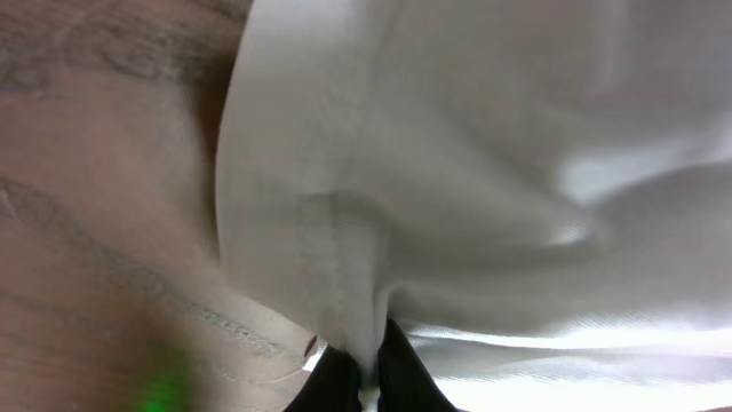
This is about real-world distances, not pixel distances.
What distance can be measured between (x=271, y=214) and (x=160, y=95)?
2.9cm

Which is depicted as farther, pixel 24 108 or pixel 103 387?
pixel 103 387

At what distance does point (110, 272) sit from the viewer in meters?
0.082

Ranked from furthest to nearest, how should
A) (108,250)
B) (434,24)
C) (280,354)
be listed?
(280,354) > (108,250) > (434,24)

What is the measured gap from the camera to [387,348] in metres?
0.074

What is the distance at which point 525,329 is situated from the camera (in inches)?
3.69

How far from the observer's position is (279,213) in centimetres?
7.6

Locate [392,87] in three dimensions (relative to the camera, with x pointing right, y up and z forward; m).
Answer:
(0.004, 0.020, 0.064)

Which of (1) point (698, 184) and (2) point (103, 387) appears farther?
(2) point (103, 387)

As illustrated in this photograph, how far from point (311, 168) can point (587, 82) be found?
2.02 inches

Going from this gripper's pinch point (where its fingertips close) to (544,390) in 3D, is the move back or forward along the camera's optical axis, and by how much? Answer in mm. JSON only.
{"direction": "forward", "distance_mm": 21}

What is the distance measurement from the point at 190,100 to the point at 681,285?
0.116 meters

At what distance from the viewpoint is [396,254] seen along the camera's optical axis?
82mm

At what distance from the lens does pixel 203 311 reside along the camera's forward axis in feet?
0.294

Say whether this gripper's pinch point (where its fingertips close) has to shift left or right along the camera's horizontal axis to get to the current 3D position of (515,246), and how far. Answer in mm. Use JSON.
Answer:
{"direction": "right", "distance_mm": 33}

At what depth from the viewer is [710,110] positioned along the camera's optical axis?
6.6cm

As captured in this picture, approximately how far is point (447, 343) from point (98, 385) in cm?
9.8

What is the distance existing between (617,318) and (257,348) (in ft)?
0.305

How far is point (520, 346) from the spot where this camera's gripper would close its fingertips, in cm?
4.4

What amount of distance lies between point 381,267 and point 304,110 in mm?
38

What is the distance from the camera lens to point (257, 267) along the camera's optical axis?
3.24 inches

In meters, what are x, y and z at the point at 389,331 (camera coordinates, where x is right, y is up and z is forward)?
(0.005, -0.028, 0.083)

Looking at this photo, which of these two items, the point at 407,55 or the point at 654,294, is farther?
the point at 654,294

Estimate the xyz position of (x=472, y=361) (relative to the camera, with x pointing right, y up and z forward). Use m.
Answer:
(0.030, -0.044, 0.106)

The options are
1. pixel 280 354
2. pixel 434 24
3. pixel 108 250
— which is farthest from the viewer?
pixel 280 354

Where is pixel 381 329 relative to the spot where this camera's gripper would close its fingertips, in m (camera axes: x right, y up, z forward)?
(0.004, 0.006, -0.011)

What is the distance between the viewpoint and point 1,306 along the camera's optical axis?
0.085 metres
